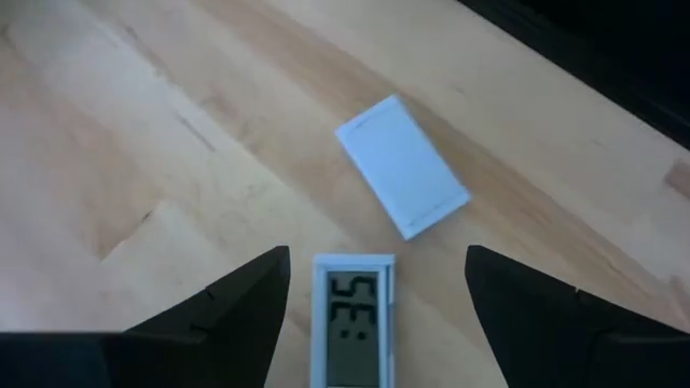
Input: Looking from the bottom of the picture upward, is the plain white block at (401, 165) seen earlier than the digit display at (353, 324)?
Output: No
Input: Compared with the digit display at (353, 324), does the plain white block at (401, 165) have more room between it and the photo's bottom edge?
Output: Yes
